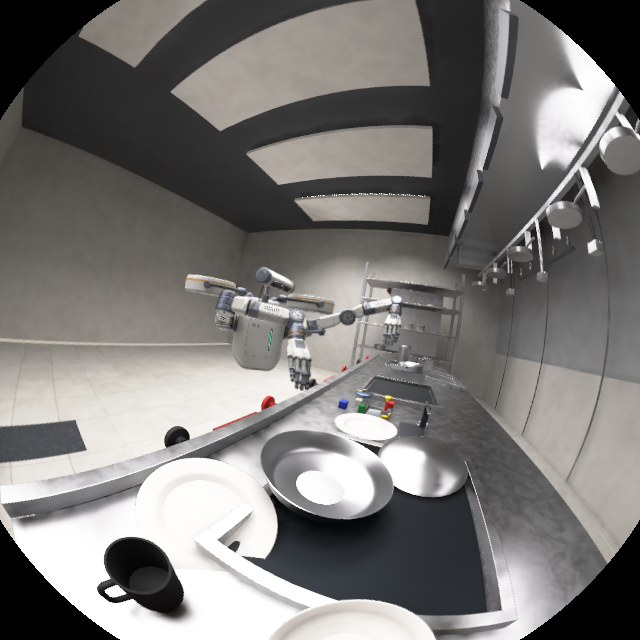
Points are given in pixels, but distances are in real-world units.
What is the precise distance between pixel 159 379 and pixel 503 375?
6.606m

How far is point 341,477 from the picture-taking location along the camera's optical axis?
0.500 meters

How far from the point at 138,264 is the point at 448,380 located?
21.828 feet

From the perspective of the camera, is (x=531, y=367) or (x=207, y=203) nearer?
(x=531, y=367)

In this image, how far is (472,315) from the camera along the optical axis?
4947 mm

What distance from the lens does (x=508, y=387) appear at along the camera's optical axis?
3.400 meters

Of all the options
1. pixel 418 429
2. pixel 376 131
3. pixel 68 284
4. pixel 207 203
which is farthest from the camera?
pixel 207 203

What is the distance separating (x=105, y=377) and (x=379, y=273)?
645.9cm

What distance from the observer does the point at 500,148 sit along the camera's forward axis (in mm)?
1205

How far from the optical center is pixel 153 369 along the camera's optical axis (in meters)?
3.277

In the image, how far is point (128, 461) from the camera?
310 millimetres

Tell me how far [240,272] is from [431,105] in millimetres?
7598

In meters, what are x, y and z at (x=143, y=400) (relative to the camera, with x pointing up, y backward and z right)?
(-1.016, -2.139, -2.228)

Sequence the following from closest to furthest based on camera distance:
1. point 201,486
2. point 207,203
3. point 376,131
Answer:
point 201,486
point 376,131
point 207,203

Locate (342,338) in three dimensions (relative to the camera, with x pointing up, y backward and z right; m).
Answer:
(-0.512, -6.257, 0.622)

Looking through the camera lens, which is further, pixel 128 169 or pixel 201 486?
pixel 128 169

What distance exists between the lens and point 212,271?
6.745m

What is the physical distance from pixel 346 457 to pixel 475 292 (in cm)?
601.1

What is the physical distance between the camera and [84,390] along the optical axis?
5.441 ft

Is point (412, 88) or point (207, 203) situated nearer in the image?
point (412, 88)

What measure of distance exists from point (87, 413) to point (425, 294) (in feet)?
19.600

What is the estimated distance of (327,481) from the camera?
0.478m

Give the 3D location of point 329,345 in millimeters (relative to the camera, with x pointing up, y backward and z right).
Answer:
(-719, -6387, 268)
